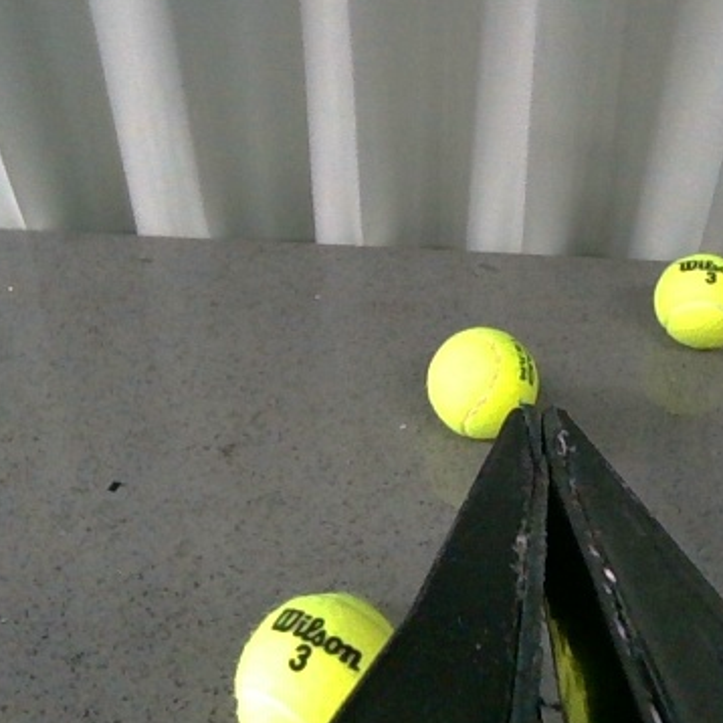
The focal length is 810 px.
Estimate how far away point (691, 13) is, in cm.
59.8
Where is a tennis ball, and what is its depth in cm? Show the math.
Pixel: (481, 374)
Endpoints: (438, 415), (521, 345)
Apparent size = √((521 - 438)² + (415 - 345)²) = 109 px
Physical size ≈ 6.4 cm
Distance from the camera = focal length × physical size / apparent size = 810 × 6.4 / 109 = 47.6 cm
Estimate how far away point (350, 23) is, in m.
0.580
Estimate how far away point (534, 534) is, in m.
0.076
